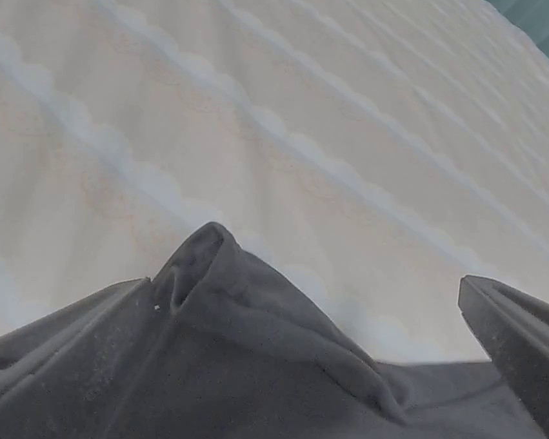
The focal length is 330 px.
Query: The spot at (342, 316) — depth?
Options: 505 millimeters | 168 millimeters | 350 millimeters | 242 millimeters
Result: 168 millimeters
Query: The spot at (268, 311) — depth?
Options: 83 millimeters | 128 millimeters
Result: 128 millimeters
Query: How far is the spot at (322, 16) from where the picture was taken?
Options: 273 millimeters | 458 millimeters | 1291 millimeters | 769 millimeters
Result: 273 millimeters
